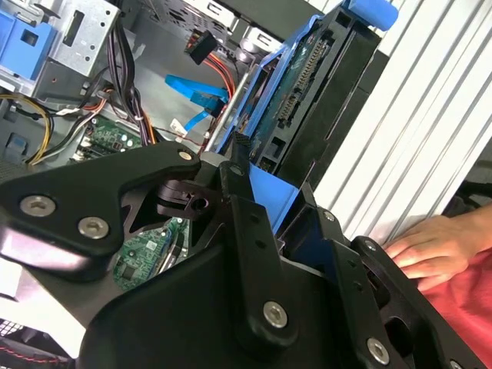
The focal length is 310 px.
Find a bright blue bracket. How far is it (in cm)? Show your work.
Location: (24, 42)
Opposite edges: (14, 72), (27, 23)
Span in the image = √((27 - 14)² + (72 - 23)²) = 51 px
True span ≈ 3.9 cm
Depth = focal length × true span / span in the image = 310 × 3.9 / 51 = 23.7 cm
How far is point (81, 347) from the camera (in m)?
0.05
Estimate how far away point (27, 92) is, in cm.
24.9
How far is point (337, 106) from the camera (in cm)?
14.2
